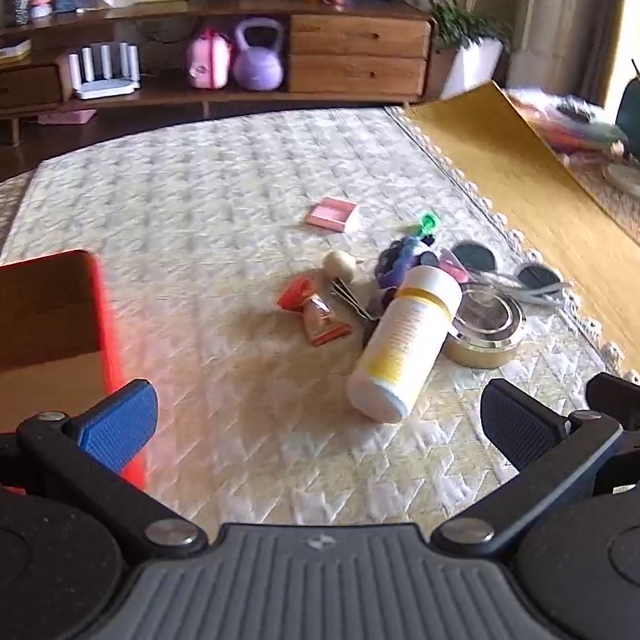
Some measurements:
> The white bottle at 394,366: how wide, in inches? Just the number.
1.7
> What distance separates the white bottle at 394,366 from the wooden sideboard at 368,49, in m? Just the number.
1.599
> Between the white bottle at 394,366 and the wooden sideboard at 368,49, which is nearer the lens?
white bottle
